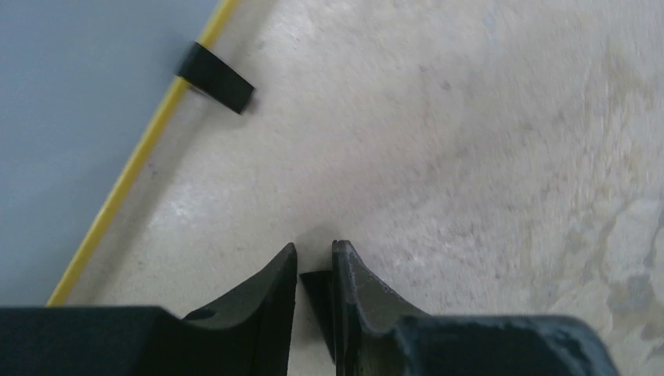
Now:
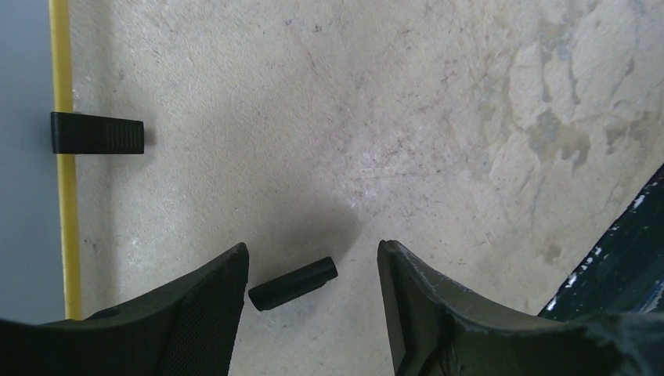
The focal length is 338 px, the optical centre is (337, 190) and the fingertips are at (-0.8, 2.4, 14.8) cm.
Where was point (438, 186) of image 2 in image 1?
[490, 292]
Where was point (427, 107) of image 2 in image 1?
[515, 208]
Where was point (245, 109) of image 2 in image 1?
[346, 123]
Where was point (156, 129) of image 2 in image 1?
[261, 102]
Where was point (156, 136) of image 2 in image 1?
[257, 107]
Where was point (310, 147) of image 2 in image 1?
[385, 187]
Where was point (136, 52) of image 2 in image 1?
[283, 33]
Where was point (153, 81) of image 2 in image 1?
[283, 62]
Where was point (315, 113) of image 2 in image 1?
[405, 159]
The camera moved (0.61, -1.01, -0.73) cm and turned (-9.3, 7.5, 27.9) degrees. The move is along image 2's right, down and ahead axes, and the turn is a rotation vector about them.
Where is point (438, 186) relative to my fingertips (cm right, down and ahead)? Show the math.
Match in image 1: (490, 292)
Lens distortion: small
Corrected for the turn = (490, 292) rotated by (9.3, -7.5, -27.9) degrees = (453, 166)
Shift in y = 166 − 186 = -20 px
Pixels from centre = 166 − 190 = -24 px
Depth = (focal length × move down − pixels from centre × move ahead) ÷ shift = (338 × (-1.01) − (-24) × (-0.73)) ÷ (-20) = (-341.38 − 17.52) ÷ (-20) = -358.9 ÷ (-20) = 17.9 cm
Right of the camera = (x − centre x) × depth ÷ focal length = (438 − 337) × 17.9 ÷ 338 = 5.3 cm
Down from the camera = (y − centre y) × depth ÷ focal length = (186 − 190) × 17.9 ÷ 338 = -0.2 cm
Offset = (right, down, depth) − fingertips = (5.3, -0.2, 17.9) − (-0.8, 2.4, 14.8) = (6.1, -2.6, 3.1) cm
Between the fingers? no
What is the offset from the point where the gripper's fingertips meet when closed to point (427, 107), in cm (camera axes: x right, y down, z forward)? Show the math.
Match in image 1: (515, 208)
Lens distortion: small
Corrected for the turn = (515, 208) rotated by (9.3, -7.5, -27.9) degrees = (442, 83)
Shift in y = 83 − 107 = -24 px
Pixels from centre = 83 − 190 = -107 px
Depth = (focal length × move down − pixels from centre × move ahead) ÷ shift = (338 × (-1.01) − (-107) × (-0.73)) ÷ (-24) = (-341.38 − 78.11) ÷ (-24) = -419.49 ÷ (-24) = 17.5 cm
Right of the camera = (x − centre x) × depth ÷ focal length = (427 − 337) × 17.5 ÷ 338 = 4.7 cm
Down from the camera = (y − centre y) × depth ÷ focal length = (107 − 190) × 17.5 ÷ 338 = -4.3 cm
Offset = (right, down, depth) − fingertips = (4.7, -4.3, 17.5) − (-0.8, 2.4, 14.8) = (5.5, -6.7, 2.7) cm
Between the fingers? no
